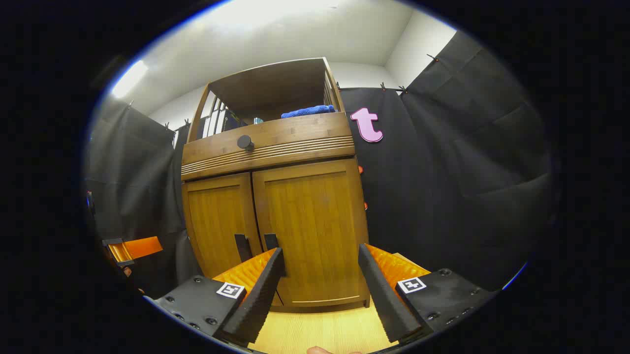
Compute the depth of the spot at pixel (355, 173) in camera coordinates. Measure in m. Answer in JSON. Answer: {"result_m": 0.388}
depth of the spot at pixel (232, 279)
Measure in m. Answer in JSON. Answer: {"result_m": 0.075}
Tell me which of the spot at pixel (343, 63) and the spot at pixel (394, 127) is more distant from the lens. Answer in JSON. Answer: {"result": "spot at pixel (343, 63)"}
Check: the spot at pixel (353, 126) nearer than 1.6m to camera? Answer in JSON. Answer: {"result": true}
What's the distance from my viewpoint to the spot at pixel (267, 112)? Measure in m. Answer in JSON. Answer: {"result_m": 0.880}
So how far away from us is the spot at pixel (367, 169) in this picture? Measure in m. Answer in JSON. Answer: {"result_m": 0.995}
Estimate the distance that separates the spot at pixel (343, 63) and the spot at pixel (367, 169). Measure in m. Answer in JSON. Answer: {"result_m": 2.509}
